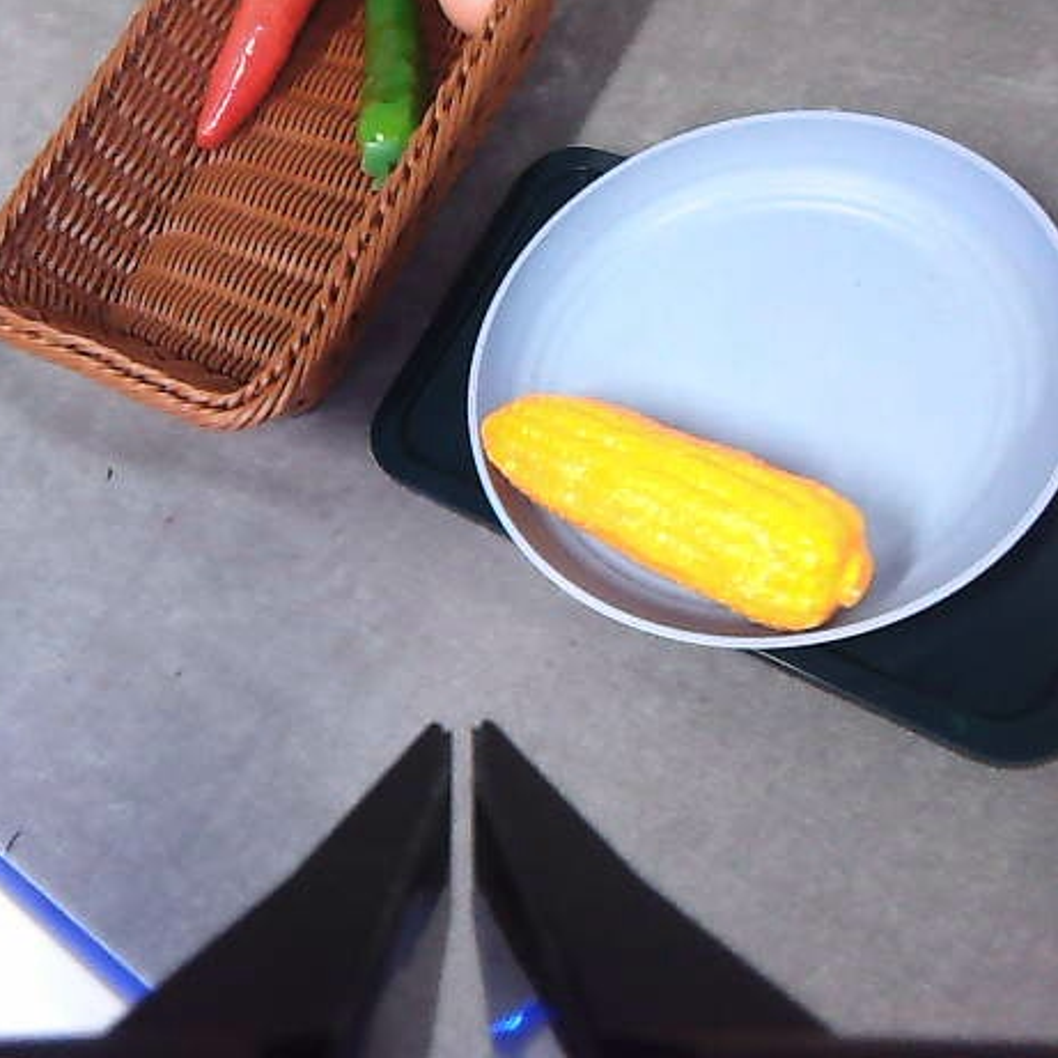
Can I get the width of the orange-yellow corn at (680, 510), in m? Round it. 0.04 metres
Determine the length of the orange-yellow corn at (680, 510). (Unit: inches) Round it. 5 inches
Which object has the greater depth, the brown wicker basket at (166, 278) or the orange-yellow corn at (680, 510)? the brown wicker basket
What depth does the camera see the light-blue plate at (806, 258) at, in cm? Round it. 38 centimetres
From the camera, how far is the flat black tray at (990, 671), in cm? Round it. 31 centimetres
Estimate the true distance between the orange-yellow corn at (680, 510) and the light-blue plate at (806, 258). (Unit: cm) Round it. 13 centimetres
